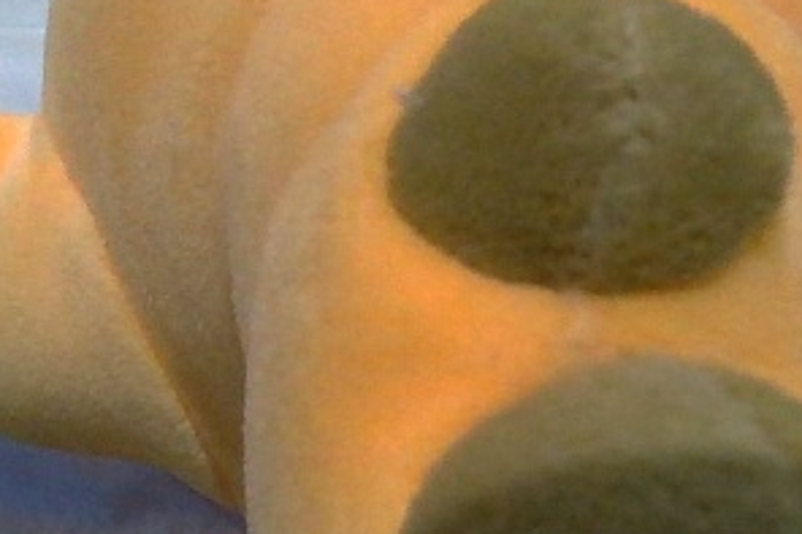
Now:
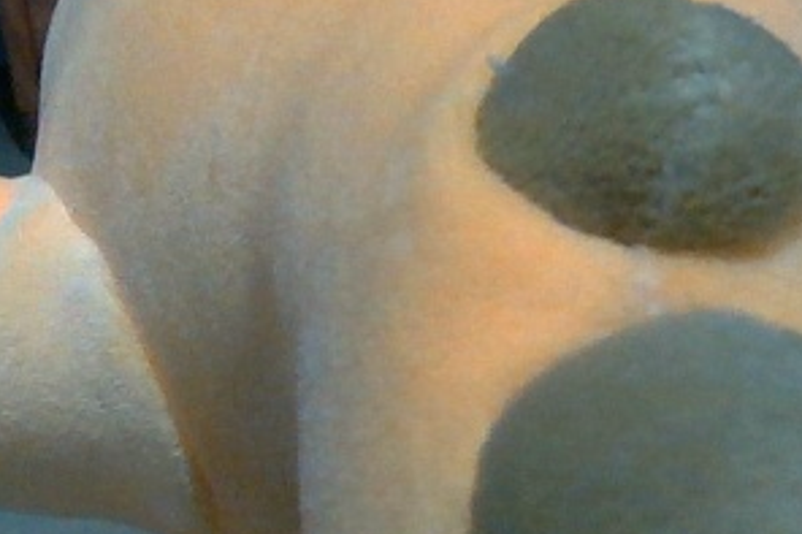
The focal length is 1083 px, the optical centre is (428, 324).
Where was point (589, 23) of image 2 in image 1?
moved
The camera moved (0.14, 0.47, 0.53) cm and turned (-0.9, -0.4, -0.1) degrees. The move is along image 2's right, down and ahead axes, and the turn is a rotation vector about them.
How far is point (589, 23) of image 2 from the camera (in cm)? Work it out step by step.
In image 1: it moved, so can't triangulate
Depth by eye ≈ 6.6 cm
